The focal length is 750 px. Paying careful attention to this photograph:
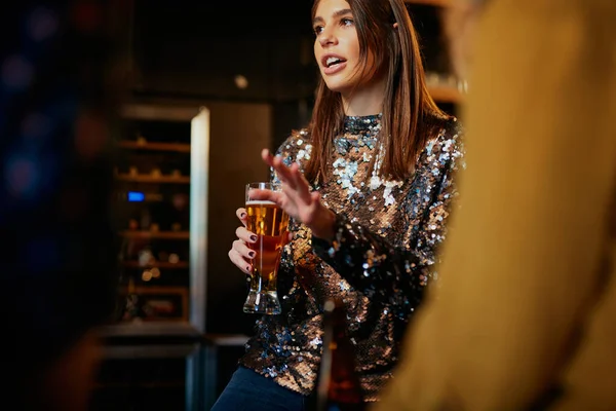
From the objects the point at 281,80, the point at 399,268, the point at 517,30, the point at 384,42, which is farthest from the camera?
the point at 281,80

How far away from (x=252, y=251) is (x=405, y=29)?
76cm

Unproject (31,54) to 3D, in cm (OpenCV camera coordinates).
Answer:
(-28, -15, 75)

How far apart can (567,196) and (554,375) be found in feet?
0.62

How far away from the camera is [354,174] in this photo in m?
2.02

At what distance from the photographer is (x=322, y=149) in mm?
2096

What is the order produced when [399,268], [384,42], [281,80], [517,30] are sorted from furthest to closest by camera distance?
[281,80] → [384,42] → [399,268] → [517,30]

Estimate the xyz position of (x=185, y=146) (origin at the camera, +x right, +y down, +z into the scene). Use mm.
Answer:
(-1051, -506, 6418)

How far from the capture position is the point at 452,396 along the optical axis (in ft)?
2.54

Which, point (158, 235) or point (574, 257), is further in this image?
point (158, 235)

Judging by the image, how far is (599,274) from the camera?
2.61 ft

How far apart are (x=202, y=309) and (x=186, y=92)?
1766mm

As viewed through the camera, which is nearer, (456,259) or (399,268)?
(456,259)

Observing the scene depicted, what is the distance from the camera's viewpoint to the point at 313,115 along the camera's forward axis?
2.19 metres

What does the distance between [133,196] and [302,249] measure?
4.61m

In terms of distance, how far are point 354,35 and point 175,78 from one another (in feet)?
13.9

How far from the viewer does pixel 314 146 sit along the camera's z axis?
6.97ft

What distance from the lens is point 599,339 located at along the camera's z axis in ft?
2.55

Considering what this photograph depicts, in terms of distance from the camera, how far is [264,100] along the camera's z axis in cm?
618

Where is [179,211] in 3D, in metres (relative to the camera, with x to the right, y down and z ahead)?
(-1.11, 0.05, 6.43)

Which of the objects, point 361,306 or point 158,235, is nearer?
point 361,306

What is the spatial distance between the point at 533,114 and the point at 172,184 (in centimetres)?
585

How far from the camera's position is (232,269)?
20.1 ft
